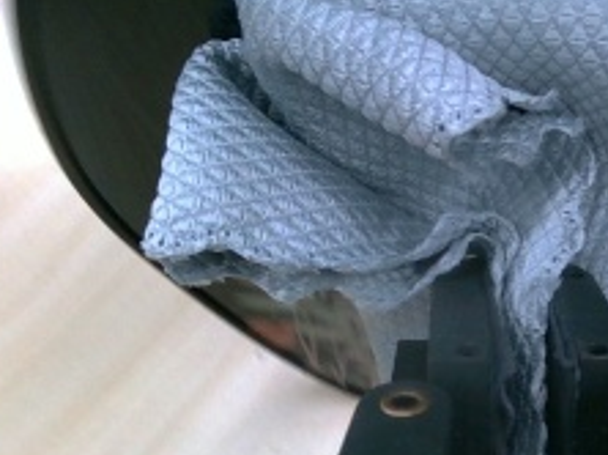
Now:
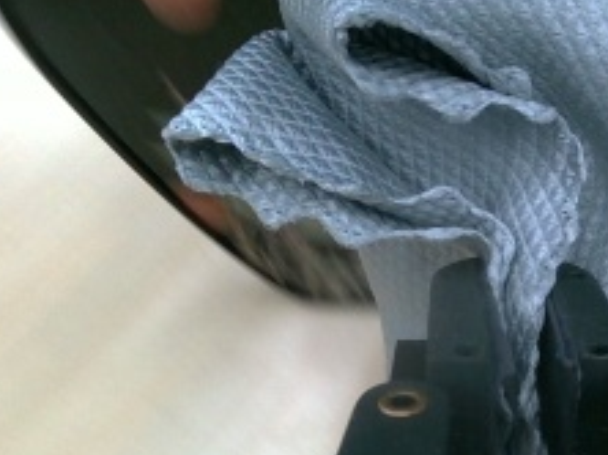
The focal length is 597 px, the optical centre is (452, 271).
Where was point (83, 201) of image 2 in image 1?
[138, 306]
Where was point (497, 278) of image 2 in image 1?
moved
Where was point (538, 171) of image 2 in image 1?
moved
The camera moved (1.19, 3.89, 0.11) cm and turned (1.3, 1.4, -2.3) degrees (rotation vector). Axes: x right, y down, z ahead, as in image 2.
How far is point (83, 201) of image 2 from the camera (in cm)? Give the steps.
Same point in image 1: (138, 306)
Lens distortion: small
With the camera's turn undone = (138, 306) rotated by (-1.3, -1.4, 2.3) degrees = (117, 307)
Disparity in y = 307 − 201 = 106 px
Pixels from centre = 307 − 271 = 36 px
Depth = (focal length × move down − pixels from centre × move ahead) / disparity = (597 × 3.89 − 36 × 0.11) / 106 = (2322.33 − 3.96) / 106 = 2318.37 / 106 = 21.9 cm
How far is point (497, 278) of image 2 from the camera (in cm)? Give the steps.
Same point in image 1: it moved, so can't triangulate
Depth ≈ 9.3 cm
